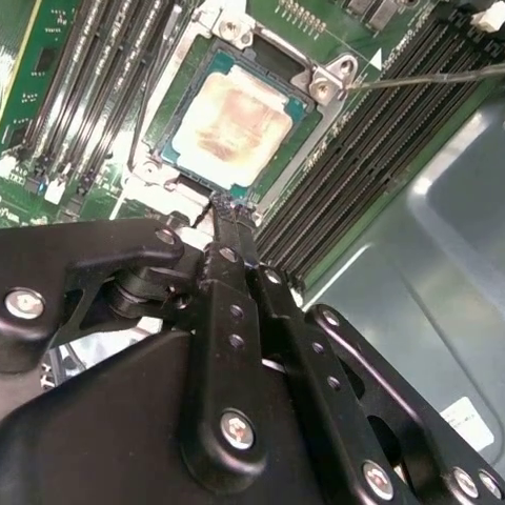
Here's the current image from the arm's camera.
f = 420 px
0.03 m wide hole, the cpu at [235, 123] pass or not

no

What is the depth value of the cpu at [235, 123] in m?

about 0.181 m

